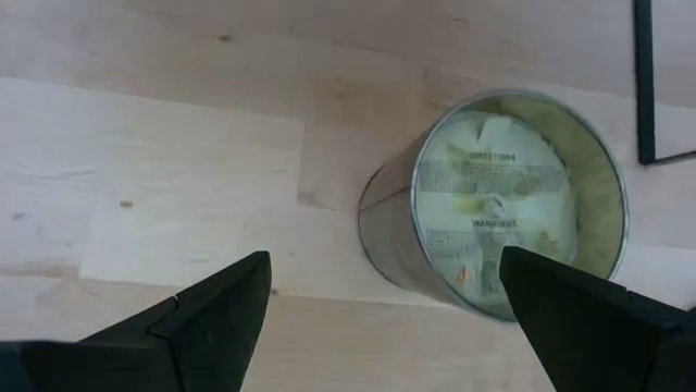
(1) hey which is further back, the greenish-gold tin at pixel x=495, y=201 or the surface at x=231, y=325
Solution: the greenish-gold tin at pixel x=495, y=201
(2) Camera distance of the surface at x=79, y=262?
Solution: 172 mm
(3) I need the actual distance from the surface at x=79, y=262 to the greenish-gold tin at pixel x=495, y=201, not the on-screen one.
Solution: 194 mm
